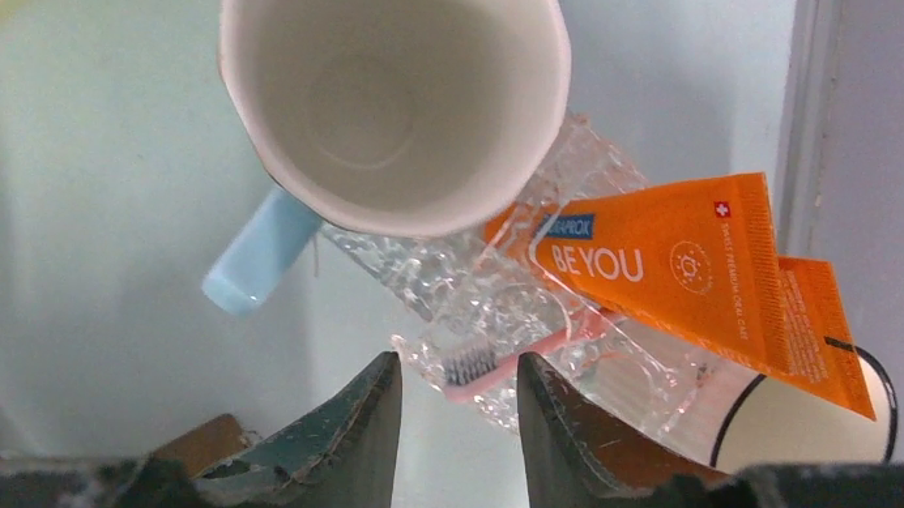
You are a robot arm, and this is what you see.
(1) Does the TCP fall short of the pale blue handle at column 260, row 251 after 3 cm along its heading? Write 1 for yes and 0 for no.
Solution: 0
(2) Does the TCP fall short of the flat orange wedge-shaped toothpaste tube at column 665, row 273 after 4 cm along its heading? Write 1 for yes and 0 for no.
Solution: 0
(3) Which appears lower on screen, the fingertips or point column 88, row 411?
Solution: point column 88, row 411
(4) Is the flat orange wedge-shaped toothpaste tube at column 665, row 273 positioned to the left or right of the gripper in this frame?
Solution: right
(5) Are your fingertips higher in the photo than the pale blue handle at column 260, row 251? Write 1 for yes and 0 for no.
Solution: 0
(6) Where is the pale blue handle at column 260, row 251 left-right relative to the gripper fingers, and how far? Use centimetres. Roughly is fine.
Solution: left by 5
